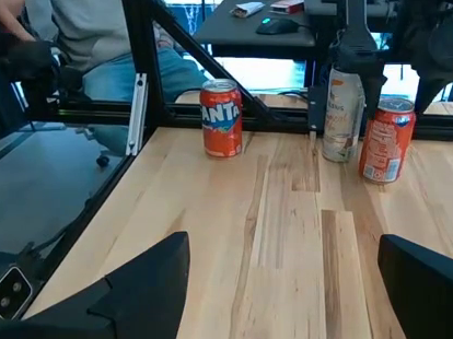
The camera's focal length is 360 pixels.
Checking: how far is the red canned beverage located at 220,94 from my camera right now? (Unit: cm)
54.4 centimeters
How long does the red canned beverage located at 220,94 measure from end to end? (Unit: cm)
12.6 centimeters
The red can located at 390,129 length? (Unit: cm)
12.3 centimeters
